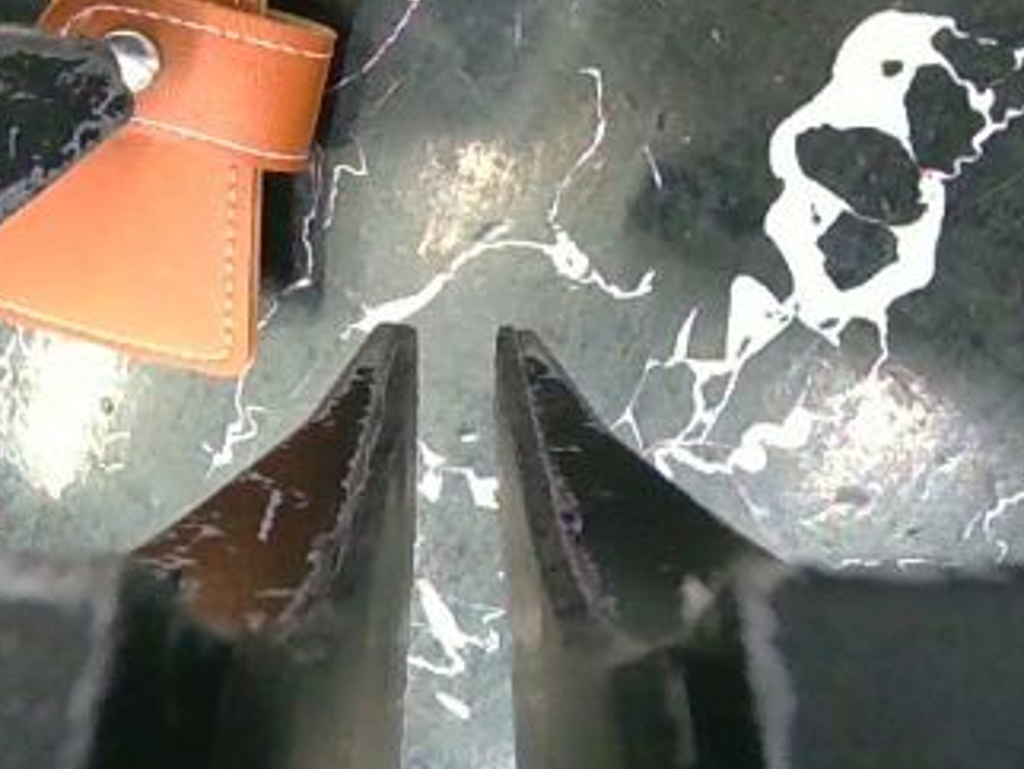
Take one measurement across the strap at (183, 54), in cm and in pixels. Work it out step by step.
True size ≈ 2.0 cm
Endpoints: (163, 136), (197, 0)
Size in pixels = √((197 − 163)² + (136 − 0)²) = 140 px
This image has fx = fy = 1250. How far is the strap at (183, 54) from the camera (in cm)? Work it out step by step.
Depth = focal length × true size ÷ size in pixels = 1250 × 2.0 ÷ 140 = 17.9 cm
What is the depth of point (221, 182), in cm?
18.1
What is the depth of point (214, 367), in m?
0.195
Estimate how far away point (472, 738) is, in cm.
21.3
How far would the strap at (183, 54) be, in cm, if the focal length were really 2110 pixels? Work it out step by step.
Depth = focal length × true size ÷ size in pixels = 2110 × 2.0 ÷ 140 = 30.1 cm
